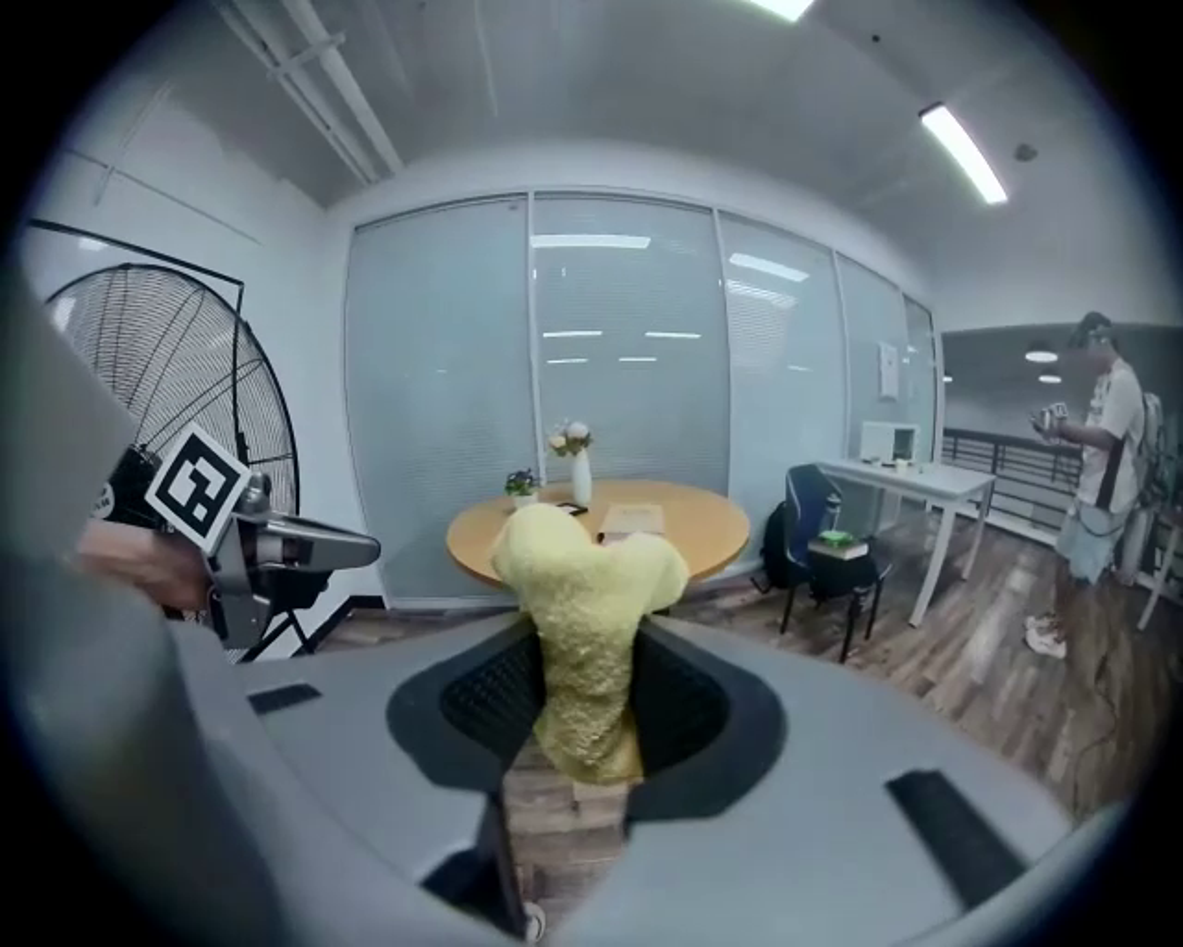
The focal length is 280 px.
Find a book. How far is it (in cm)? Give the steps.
Pixel: (634, 522)
Edge pixels: (603, 522), (664, 522)
Apparent size = 664 − 603 = 61 px
Real size ≈ 15.6 cm
Distance from the camera = focal length × real size / apparent size = 280 × 15.6 / 61 = 71.6 cm
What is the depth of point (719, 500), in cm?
100.1
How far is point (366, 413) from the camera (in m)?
1.231
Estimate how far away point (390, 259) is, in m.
1.094
